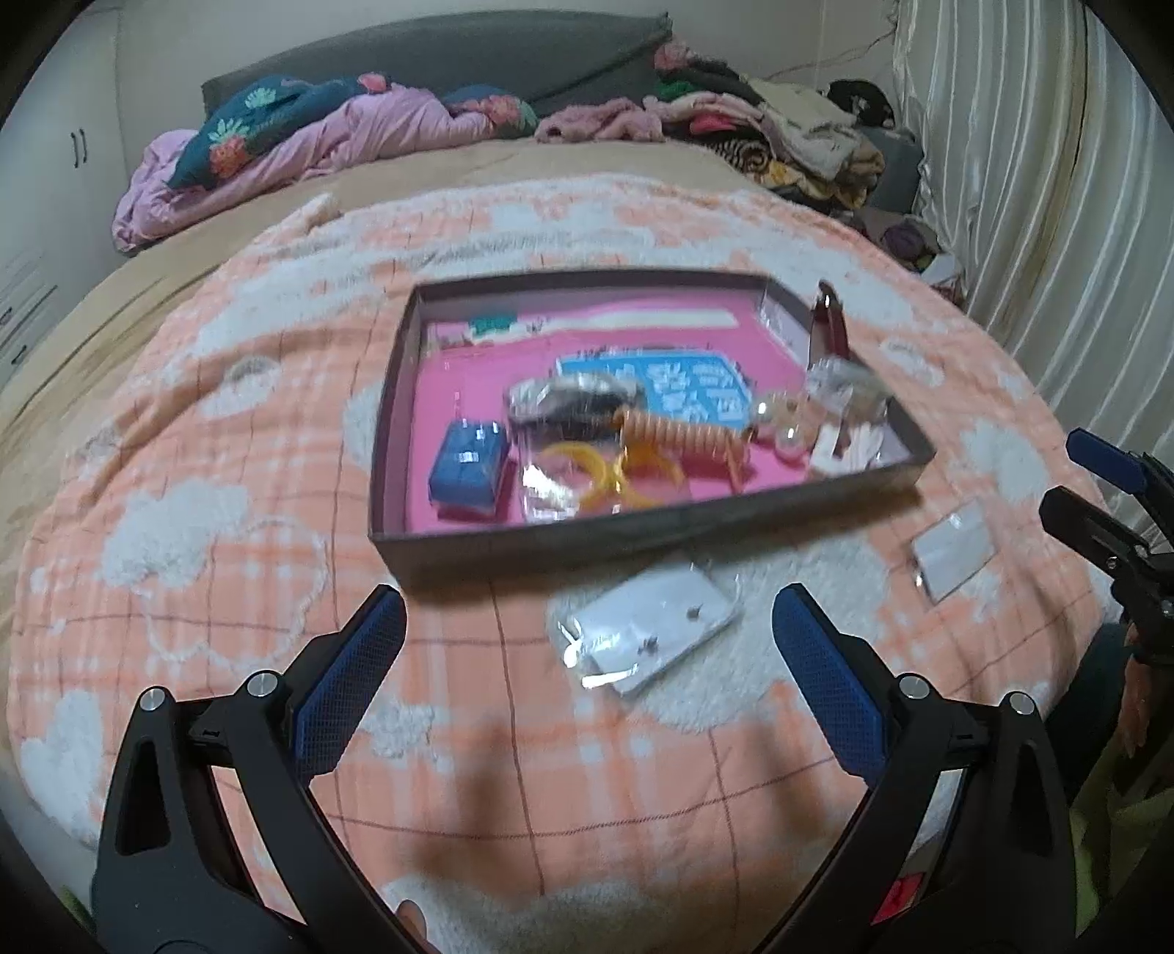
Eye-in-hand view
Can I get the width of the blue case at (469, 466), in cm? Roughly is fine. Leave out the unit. 3
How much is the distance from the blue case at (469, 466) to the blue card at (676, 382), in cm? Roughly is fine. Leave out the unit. 15
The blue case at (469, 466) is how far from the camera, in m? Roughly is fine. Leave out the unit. 0.20
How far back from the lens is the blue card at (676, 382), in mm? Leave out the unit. 285
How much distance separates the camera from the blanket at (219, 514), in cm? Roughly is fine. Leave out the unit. 20
